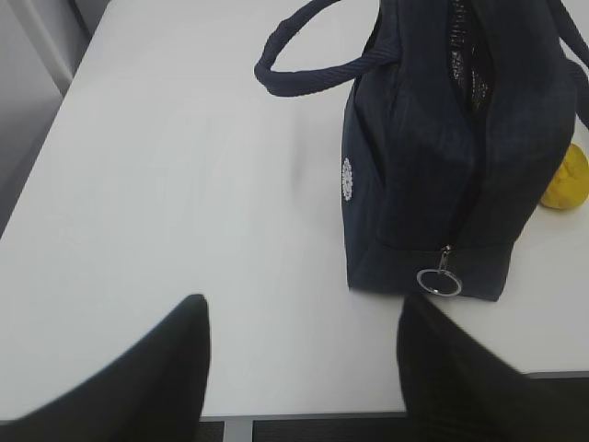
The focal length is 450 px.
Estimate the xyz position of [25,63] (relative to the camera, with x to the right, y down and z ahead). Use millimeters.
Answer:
(-291, -154, 493)

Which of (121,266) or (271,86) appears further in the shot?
(121,266)

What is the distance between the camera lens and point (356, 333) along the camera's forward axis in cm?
34.2

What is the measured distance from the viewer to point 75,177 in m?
0.455

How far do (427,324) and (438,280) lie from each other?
0.225m

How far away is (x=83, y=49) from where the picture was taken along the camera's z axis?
2.021 feet

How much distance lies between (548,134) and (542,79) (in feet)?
0.096

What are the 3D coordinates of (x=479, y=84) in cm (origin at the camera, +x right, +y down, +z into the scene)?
(10.0, -6.6, 24.6)

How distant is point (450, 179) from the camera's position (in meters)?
0.240

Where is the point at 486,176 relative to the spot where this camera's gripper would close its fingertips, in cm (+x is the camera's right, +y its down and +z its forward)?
(9.7, -4.7, 11.6)

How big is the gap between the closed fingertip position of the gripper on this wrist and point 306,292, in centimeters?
24.7

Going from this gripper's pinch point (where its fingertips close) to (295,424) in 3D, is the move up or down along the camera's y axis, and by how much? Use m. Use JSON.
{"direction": "down", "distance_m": 0.115}

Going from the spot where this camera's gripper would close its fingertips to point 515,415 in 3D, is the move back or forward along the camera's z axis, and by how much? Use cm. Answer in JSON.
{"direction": "back", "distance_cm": 5.3}

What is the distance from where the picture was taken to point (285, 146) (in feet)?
1.521

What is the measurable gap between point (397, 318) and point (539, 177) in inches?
6.12

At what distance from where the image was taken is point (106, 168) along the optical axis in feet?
1.508

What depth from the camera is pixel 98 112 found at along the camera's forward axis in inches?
20.16

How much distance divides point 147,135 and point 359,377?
1.070 ft

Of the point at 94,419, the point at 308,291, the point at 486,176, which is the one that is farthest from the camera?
the point at 308,291

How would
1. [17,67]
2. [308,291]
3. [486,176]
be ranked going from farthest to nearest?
[17,67] → [308,291] → [486,176]

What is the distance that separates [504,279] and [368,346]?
0.109 m

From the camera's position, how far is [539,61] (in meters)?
0.232

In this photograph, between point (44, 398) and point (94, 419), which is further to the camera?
point (44, 398)

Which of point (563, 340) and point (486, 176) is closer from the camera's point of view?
point (486, 176)

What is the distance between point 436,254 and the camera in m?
0.290

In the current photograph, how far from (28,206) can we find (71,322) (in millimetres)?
141

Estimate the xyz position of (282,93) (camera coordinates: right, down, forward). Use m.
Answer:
(-0.008, -0.073, 0.294)
